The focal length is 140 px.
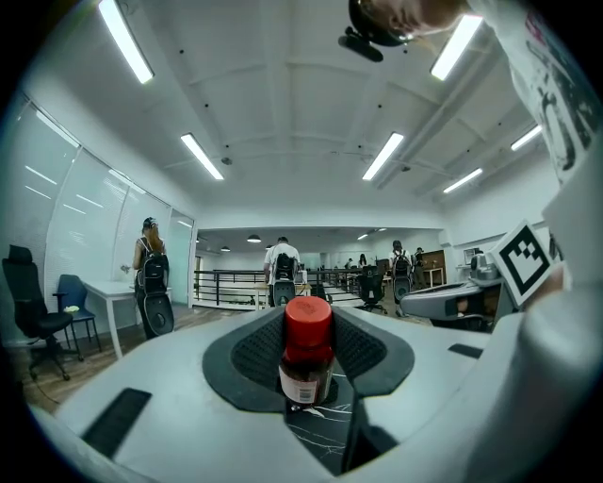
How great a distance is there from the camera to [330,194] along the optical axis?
12.587ft

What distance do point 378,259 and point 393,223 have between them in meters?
2.052

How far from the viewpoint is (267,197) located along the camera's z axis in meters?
3.705

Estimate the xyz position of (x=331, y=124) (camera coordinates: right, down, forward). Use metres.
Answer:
(0.523, -2.281, 2.332)

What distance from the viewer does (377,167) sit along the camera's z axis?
2289mm

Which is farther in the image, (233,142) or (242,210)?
(242,210)

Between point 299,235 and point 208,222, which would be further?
point 299,235

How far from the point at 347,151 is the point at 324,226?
1.944m

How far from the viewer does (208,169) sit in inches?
84.73

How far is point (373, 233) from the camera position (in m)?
5.516

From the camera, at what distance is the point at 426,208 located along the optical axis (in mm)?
3998

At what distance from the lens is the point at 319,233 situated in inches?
229.99

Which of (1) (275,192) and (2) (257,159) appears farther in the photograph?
(1) (275,192)

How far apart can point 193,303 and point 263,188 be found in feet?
12.299

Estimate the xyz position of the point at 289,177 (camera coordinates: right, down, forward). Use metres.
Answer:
(-0.427, -1.756, 3.852)

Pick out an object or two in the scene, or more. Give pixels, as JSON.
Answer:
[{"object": "red-capped small bottle", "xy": [308, 331]}]

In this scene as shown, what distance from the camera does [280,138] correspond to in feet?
8.514

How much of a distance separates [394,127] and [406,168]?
918 millimetres
